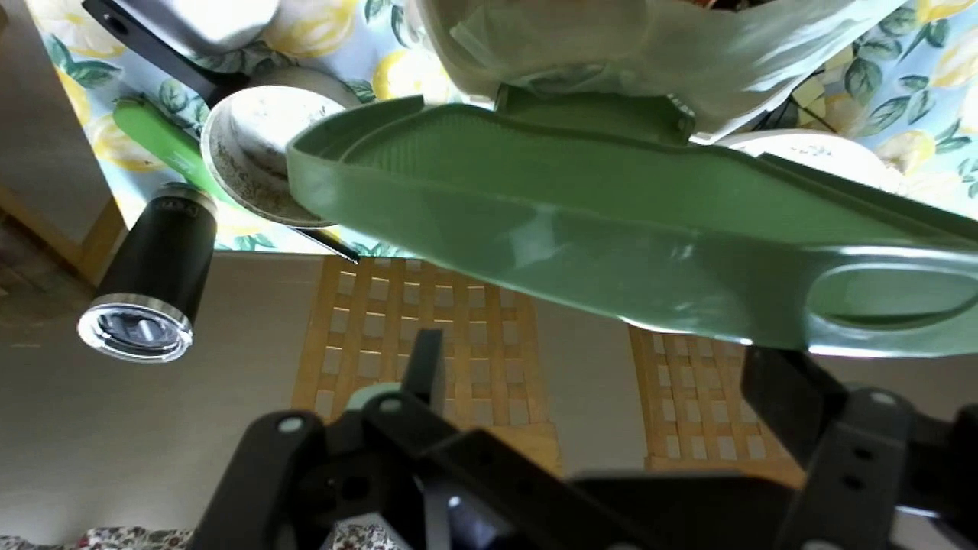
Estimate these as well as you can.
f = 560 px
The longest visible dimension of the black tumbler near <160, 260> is 18.8 cm.
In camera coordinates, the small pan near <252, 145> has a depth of 58.0 cm.
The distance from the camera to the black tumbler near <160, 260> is 55.1 cm.
